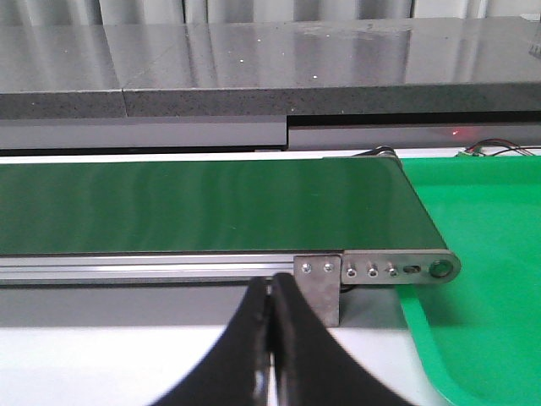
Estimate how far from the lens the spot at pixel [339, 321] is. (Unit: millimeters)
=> 328 millimeters
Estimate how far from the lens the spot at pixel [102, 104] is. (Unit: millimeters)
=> 566 millimeters
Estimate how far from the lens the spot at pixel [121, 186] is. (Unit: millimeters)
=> 382 millimeters
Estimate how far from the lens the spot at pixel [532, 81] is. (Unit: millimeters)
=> 550 millimeters
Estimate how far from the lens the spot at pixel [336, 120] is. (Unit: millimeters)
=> 599 millimeters
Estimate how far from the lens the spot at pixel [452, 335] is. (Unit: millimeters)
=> 310 millimeters
